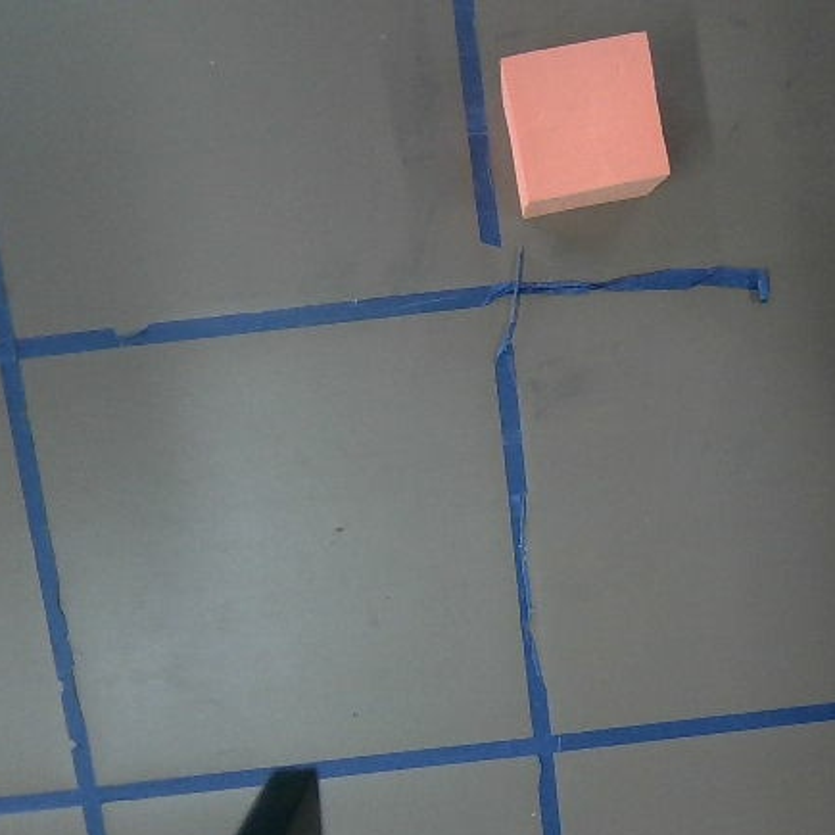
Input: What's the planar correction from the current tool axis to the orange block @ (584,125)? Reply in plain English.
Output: Move 1.2 centimeters right and 17.5 centimeters up.
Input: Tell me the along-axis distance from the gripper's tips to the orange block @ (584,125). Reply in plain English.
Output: 22.7 centimeters.
